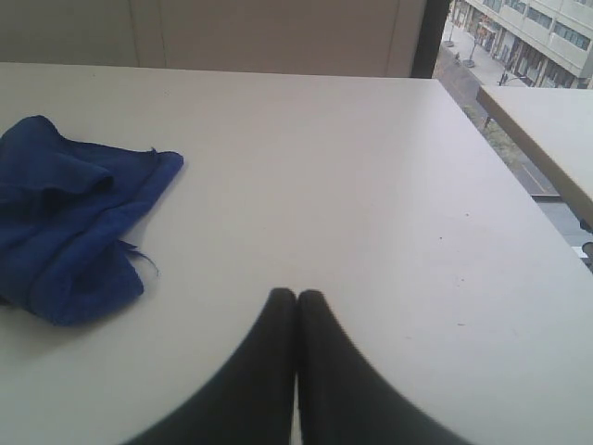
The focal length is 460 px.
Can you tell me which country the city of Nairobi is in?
Kenya
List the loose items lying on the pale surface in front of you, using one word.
Cloth
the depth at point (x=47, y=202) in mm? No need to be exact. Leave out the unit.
382
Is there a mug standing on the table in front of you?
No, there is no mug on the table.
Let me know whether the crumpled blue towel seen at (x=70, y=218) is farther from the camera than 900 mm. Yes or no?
No
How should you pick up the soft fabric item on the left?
Pinch a raised fold of the fabric gently and lift it slowly so it doesn't slip.
